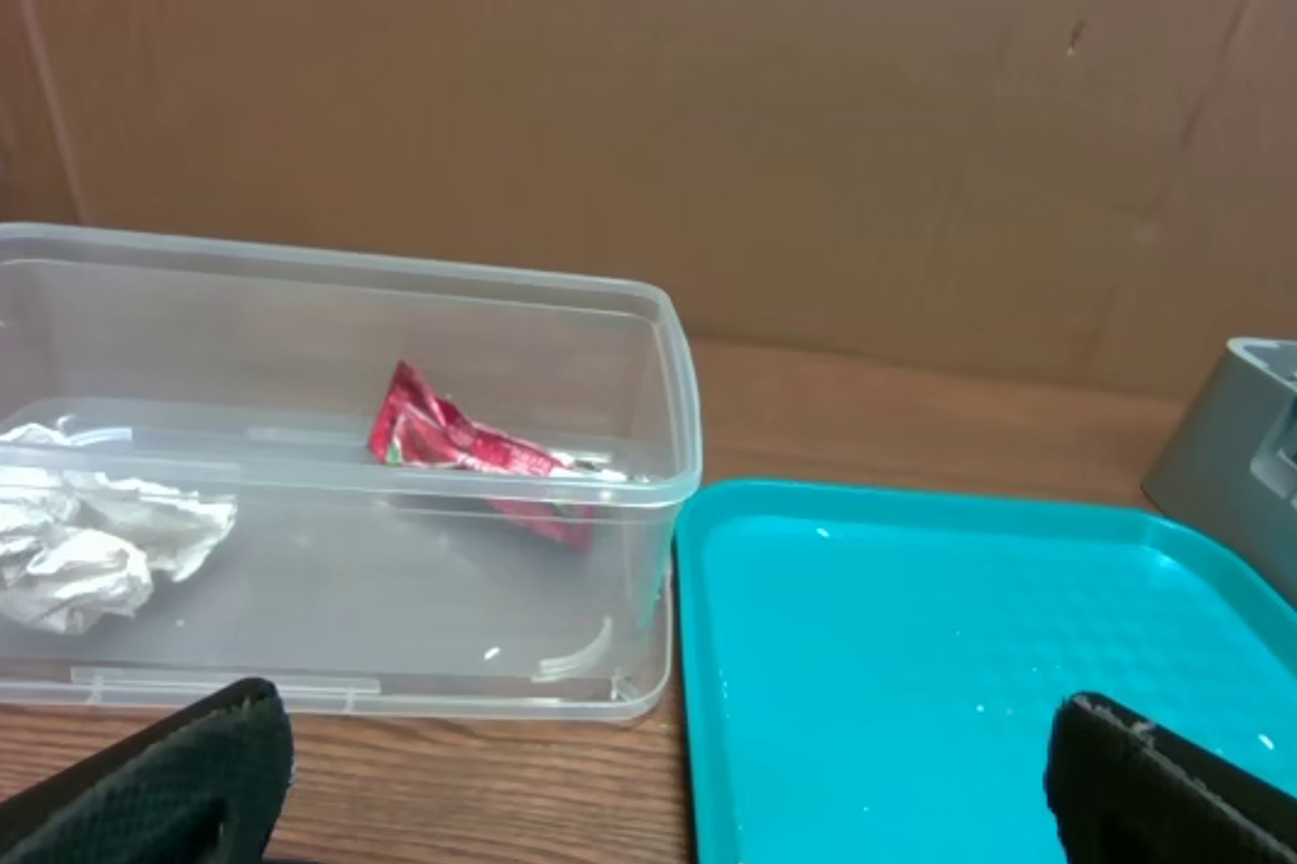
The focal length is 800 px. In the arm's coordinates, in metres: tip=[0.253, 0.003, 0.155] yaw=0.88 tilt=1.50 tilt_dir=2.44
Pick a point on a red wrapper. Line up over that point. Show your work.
Red wrapper: pixel (429, 436)
Going straight down, the gripper lands: below the picture
Error right in the picture ≈ -0.101 m
Error up in the picture ≈ 0.272 m
Picture right, in the arm's axes = (cos(yaw), sin(yaw)) = (cos(0.88), sin(0.88)) = (0.637, 0.771)
Picture up, in the arm's axes = (-sin(yaw), cos(yaw)) = (-0.771, 0.637)
Move = error right × picture right + error up × picture up = -0.101 × (0.637, 0.771) + 0.272 × (-0.771, 0.637) = (-0.274, 0.095) m
Goal = tip + move = (0.253, 0.003) + (-0.274, 0.095) = (-0.021, 0.098) m
Length of the move = √((-0.274)² + 0.095²) = 0.290 m
Lined up before the move (within 0.02 m)? 0.290 ≥ 0.02, so no
